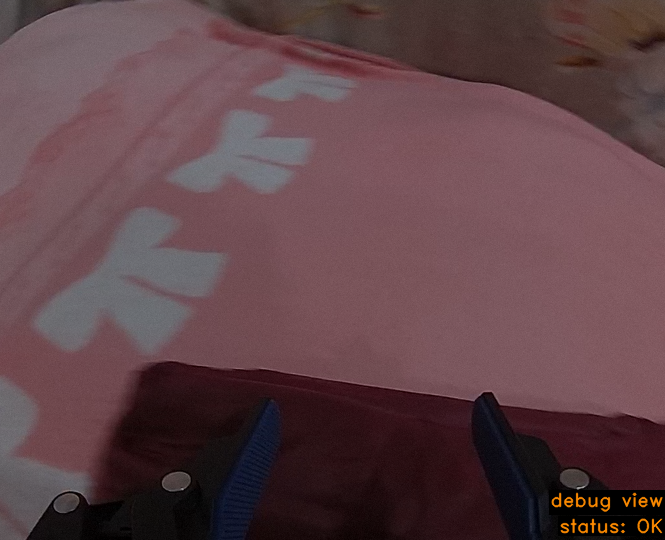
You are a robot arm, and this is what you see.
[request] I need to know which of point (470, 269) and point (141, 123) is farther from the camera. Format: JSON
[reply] {"answer": "point (141, 123)"}
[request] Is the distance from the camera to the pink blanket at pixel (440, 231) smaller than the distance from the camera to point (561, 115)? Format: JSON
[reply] {"answer": true}
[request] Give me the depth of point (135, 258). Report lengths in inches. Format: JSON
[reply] {"answer_in": 9.0}
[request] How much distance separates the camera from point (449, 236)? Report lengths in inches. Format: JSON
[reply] {"answer_in": 10.8}
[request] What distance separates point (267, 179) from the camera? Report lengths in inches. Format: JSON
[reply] {"answer_in": 11.8}
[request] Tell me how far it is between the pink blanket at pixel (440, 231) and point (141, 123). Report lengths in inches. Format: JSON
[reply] {"answer_in": 10.5}
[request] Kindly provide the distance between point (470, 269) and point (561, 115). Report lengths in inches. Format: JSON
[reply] {"answer_in": 12.0}
